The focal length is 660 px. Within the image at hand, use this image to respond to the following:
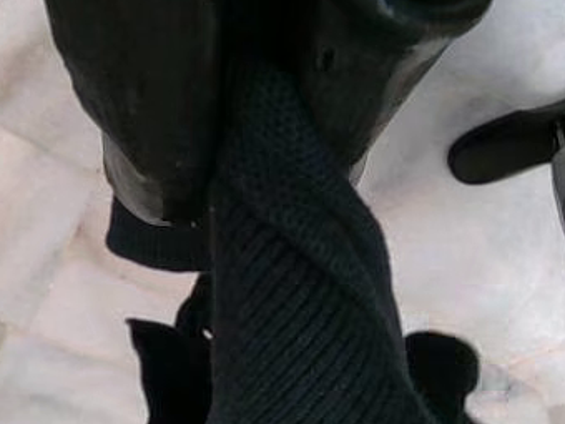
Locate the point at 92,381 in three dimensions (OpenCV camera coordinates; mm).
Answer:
(-282, 252, 941)

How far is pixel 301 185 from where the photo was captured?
0.064 meters

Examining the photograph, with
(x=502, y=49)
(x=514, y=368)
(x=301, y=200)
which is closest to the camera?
(x=301, y=200)

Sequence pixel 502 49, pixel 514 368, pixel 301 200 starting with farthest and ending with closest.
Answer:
pixel 514 368
pixel 502 49
pixel 301 200

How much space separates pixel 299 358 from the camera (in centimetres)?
6.6

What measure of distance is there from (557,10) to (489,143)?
5.95 inches

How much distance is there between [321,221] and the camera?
64mm

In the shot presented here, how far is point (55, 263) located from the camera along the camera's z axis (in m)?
0.881

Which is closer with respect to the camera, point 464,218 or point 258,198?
point 258,198

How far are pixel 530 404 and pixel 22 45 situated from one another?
816mm

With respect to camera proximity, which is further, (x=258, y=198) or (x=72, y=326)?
(x=72, y=326)

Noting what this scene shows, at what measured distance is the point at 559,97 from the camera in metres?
0.784

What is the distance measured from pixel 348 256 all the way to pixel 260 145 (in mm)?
14

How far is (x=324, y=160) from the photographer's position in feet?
0.217

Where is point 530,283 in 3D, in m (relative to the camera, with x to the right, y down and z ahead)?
(0.305, 0.091, 0.860)

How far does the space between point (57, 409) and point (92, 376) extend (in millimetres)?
89

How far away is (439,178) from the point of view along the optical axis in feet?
2.663

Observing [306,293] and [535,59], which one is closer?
[306,293]

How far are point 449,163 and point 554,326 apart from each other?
266mm

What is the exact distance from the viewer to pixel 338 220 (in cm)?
6.5

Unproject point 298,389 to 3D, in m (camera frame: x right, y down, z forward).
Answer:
(0.002, 0.018, 0.066)

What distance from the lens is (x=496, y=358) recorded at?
0.901m
